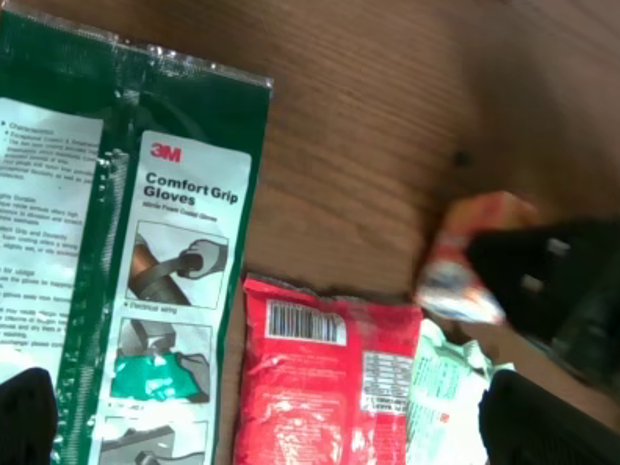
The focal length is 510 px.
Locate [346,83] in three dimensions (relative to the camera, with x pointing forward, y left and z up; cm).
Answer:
(32.3, -2.3, 9.4)

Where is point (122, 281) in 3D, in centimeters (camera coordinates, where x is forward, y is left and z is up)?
(24.1, 9.1, -2.4)

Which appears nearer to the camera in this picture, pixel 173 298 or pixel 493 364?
pixel 173 298

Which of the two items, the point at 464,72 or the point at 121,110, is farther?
the point at 464,72

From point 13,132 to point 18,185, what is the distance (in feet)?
0.084

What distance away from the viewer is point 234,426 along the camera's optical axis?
0.900ft

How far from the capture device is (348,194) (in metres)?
0.319

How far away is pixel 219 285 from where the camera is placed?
0.873 feet

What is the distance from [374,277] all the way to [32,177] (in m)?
0.203

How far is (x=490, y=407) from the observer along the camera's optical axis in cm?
9.6

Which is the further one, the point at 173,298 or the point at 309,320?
the point at 309,320

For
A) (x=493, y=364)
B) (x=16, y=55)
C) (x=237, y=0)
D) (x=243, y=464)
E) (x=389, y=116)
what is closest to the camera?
(x=16, y=55)

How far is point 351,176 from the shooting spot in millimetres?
321

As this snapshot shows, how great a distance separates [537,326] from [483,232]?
0.083 metres

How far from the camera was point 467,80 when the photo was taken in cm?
36.9

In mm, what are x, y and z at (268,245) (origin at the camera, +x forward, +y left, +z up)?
(293, 25, -7)

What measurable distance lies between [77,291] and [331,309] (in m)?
0.134

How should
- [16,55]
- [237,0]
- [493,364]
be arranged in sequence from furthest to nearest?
[493,364], [237,0], [16,55]

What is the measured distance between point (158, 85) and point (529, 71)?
0.287 m

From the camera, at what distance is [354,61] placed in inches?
12.87

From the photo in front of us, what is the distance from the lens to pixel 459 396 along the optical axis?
0.309 meters

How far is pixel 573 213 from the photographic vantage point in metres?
0.409

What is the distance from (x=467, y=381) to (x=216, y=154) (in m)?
0.198
